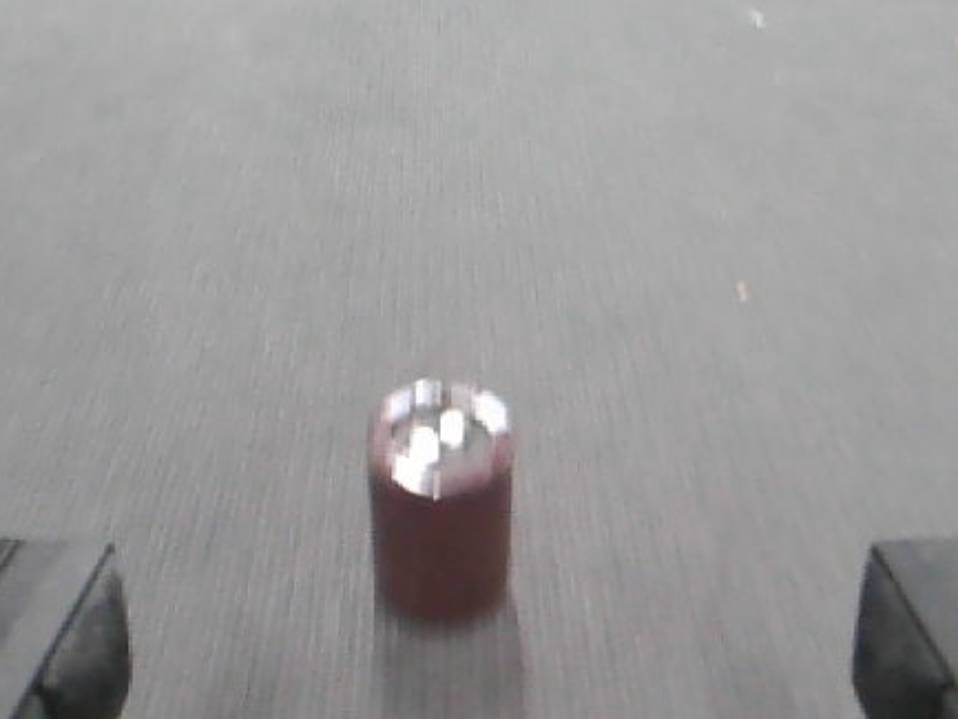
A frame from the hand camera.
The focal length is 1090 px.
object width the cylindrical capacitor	2.8 centimeters
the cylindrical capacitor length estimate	5.3 centimeters
